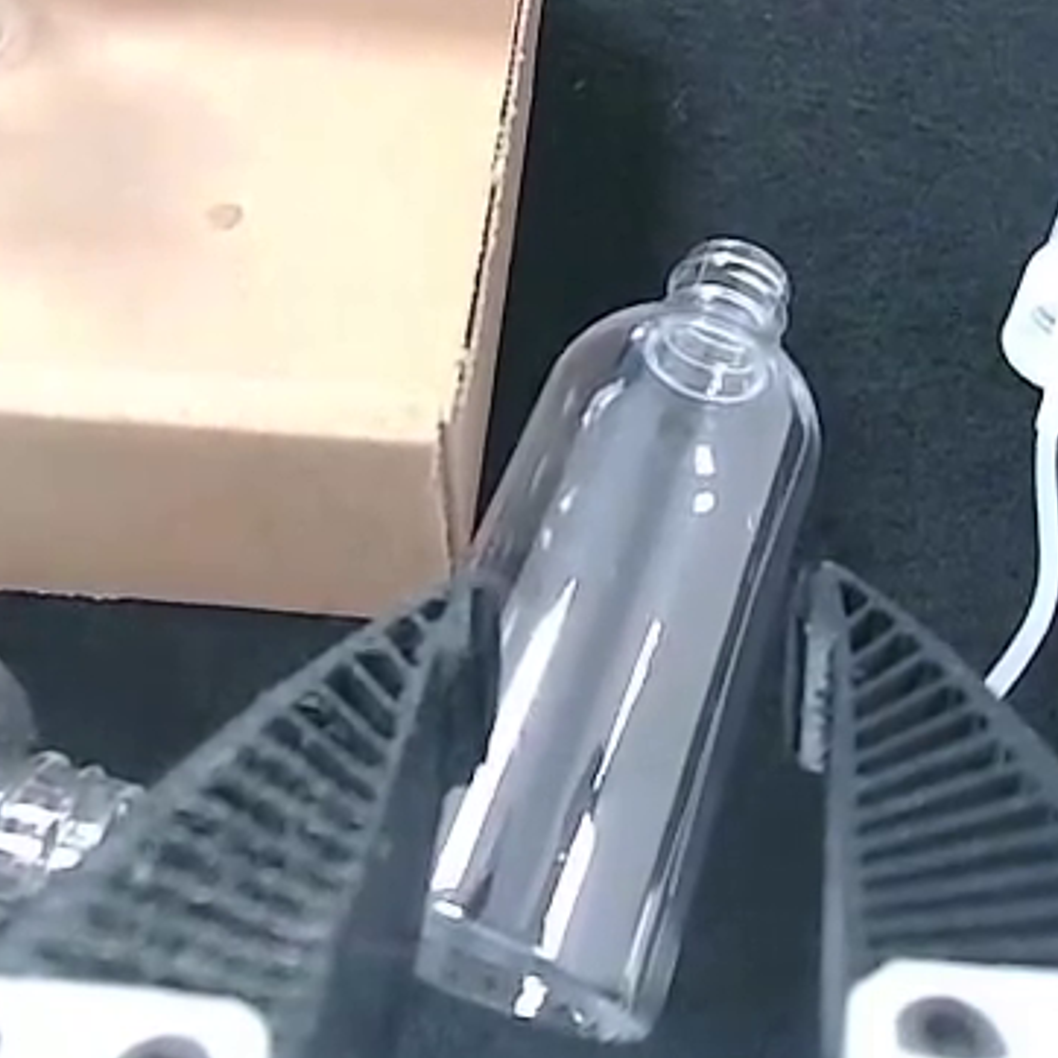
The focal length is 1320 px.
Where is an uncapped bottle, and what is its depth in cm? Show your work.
Location: (653, 434)
Endpoints: (500, 1013), (731, 240)
Size in pixels = sqrt((731 - 500)^2 + (1013 - 240)^2) = 807 px
True size ≈ 11.2 cm
Distance = focal length * true size / size in pixels = 1320 * 11.2 / 807 = 18.3 cm
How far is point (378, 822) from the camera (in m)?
0.102
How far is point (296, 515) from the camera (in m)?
0.169
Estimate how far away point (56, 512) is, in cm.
17.2
